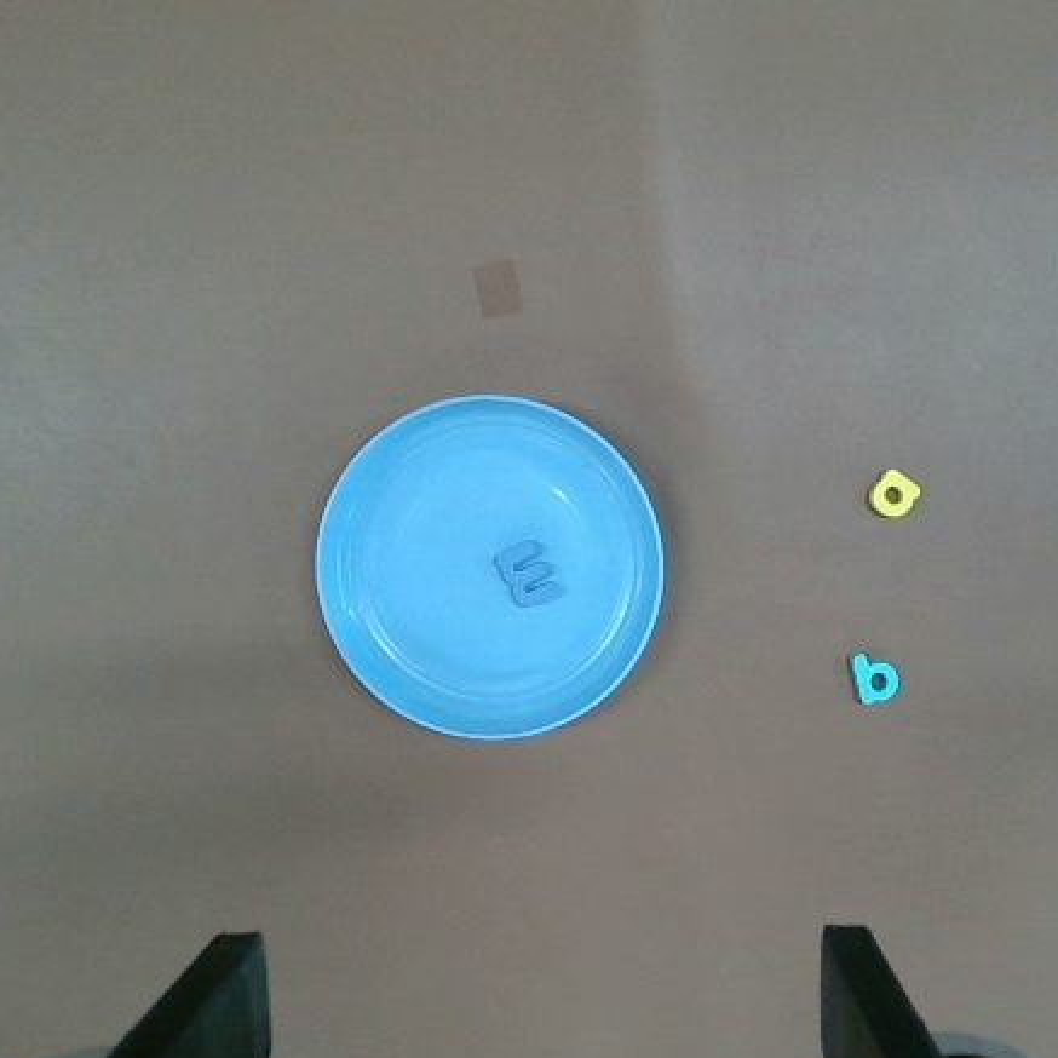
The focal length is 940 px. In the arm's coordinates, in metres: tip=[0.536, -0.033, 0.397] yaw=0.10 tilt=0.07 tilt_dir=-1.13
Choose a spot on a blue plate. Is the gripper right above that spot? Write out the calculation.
Blue plate: pixel (490, 555)
Spot straight below the gripper: (575, 594)
Gap right in the picture ≈ -0.050 m
Gap up in the picture ≈ 0.024 m
Picture right, in the arm's axes = (cos(yaw), sin(yaw)) = (cos(0.10), sin(0.10)) = (0.995, 0.100)
Picture up, in the arm's axes = (-sin(yaw), cos(yaw)) = (-0.100, 0.995)
Move = gap right × picture right + gap up × picture up = -0.050 × (0.995, 0.100) + 0.024 × (-0.100, 0.995) = (-0.052, 0.019) m
Goal = tip + move = (0.536, -0.033) + (-0.052, 0.019) = (0.484, -0.014) m
Distance to move = √((-0.052)² + 0.019²) = 0.055 m
Lined up (within 0.02 m)? 0.055 ≥ 0.02, so no
